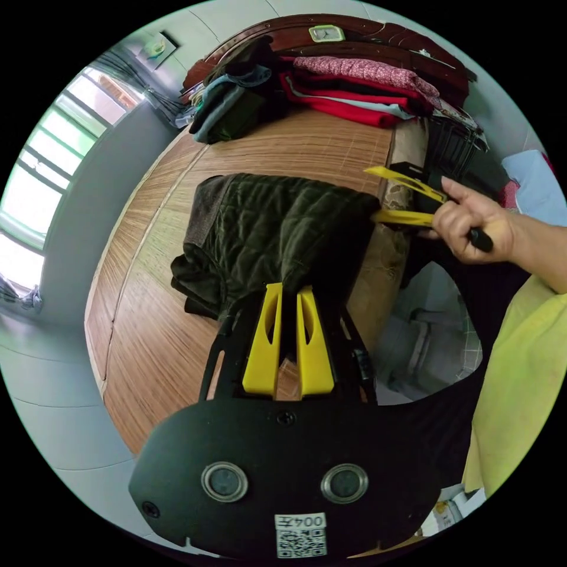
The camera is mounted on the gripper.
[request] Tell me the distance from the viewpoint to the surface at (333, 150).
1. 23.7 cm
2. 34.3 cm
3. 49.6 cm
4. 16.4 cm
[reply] 3
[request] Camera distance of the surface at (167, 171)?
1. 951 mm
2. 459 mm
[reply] 1
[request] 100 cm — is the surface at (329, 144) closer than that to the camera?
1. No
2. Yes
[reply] 2
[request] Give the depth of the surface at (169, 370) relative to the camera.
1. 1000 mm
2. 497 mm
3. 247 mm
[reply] 2
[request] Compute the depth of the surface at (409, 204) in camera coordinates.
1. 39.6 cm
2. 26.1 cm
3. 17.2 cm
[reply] 1
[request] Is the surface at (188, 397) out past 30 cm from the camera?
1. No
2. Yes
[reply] 2
